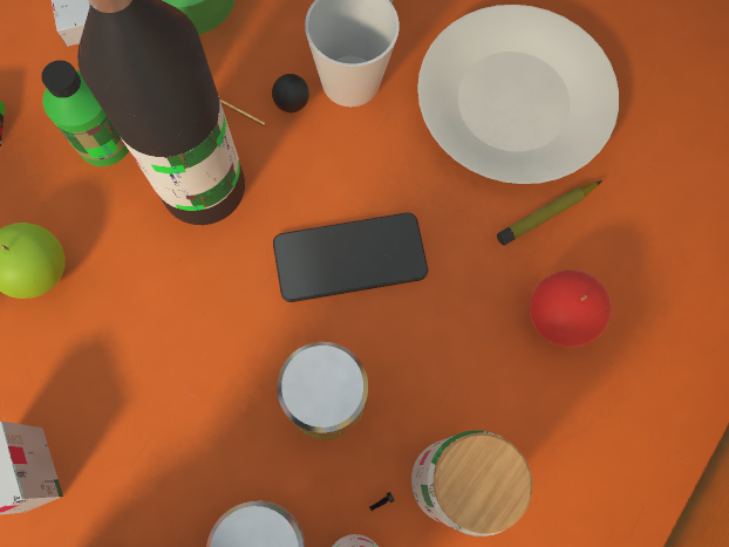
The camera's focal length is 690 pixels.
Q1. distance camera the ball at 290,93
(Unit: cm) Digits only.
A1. 71.0

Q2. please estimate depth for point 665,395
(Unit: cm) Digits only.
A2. 67.0

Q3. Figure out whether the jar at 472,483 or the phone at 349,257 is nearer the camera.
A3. jar

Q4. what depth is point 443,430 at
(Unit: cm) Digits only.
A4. 65.4

